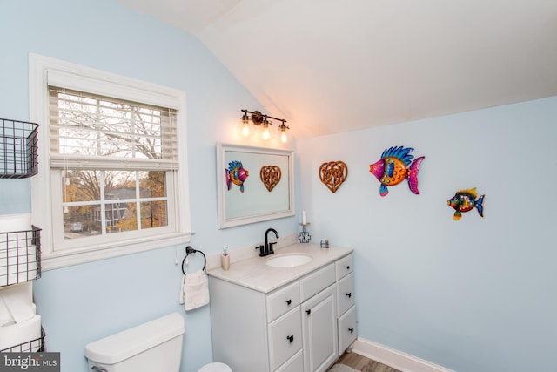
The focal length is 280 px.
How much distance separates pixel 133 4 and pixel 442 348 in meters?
3.03

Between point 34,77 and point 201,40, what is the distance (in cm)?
104

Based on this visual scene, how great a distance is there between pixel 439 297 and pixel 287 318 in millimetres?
1158

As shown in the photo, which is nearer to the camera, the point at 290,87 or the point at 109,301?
the point at 109,301

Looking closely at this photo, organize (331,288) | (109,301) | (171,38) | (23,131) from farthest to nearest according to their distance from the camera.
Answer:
(331,288), (171,38), (109,301), (23,131)

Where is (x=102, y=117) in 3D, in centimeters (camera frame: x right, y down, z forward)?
(-99, -39, 156)

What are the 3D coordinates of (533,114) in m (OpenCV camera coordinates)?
(1.54, -0.43, 1.68)

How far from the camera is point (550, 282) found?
165 cm

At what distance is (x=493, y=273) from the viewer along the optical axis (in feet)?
5.97

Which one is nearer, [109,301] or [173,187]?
[109,301]

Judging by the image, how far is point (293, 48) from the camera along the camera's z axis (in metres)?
1.81

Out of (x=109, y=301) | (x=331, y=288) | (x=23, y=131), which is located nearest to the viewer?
(x=23, y=131)

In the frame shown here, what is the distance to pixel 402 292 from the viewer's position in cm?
219

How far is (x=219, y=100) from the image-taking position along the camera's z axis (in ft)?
6.79

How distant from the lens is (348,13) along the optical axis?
5.01 ft

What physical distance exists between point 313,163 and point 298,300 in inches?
51.5

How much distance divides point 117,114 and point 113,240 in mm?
730

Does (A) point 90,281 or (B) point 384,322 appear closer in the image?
(A) point 90,281

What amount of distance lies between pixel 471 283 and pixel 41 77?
2.77m

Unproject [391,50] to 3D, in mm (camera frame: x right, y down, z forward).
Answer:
(672, -804, 1654)

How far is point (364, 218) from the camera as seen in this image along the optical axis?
7.78ft

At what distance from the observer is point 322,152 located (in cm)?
260

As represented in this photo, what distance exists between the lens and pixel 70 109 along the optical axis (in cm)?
146
